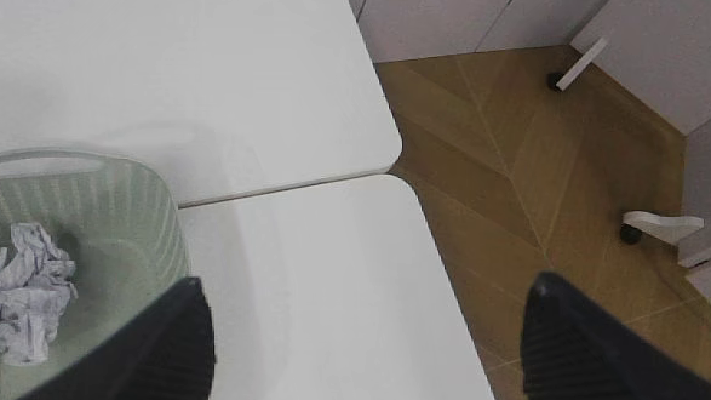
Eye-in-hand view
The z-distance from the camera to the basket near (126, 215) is 16 in.
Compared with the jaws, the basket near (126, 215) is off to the left.
